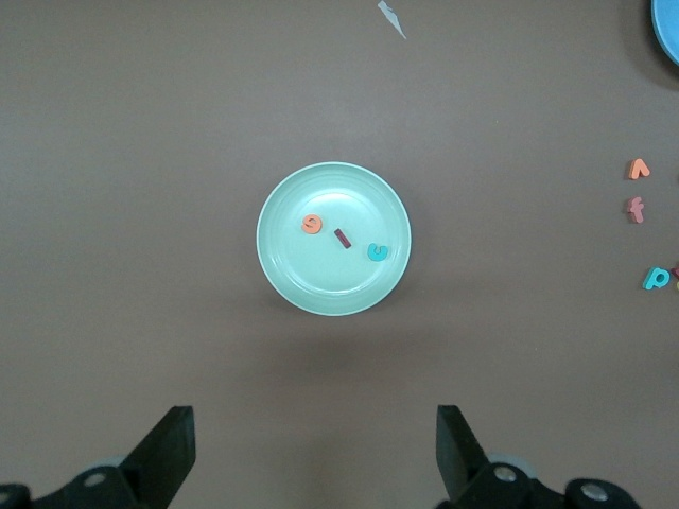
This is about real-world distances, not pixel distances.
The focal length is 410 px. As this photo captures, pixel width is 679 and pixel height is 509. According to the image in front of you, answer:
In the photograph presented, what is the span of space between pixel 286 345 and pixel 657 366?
1.689 ft

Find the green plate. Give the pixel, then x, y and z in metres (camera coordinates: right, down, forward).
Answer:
[334, 286], at (-0.011, 0.037, 0.554)

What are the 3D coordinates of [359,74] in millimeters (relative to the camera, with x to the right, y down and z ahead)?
(21, -235, 521)

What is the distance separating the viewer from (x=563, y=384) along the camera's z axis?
57.3 centimetres

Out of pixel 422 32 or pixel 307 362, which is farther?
pixel 307 362

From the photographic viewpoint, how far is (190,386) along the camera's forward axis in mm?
588

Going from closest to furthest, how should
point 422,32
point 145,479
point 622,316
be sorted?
point 145,479 → point 422,32 → point 622,316

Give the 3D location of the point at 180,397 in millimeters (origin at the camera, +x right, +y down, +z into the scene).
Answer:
(-234, 200, 591)

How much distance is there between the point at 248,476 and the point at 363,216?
41.9 centimetres

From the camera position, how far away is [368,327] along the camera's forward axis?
569 millimetres

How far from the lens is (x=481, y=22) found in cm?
50.7

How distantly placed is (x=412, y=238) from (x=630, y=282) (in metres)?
0.302

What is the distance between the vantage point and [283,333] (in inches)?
22.56

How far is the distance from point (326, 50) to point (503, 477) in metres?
0.527

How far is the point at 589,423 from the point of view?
0.580 m

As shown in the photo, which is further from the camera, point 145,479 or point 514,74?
point 514,74

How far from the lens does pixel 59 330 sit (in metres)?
0.582

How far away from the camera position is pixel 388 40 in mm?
513
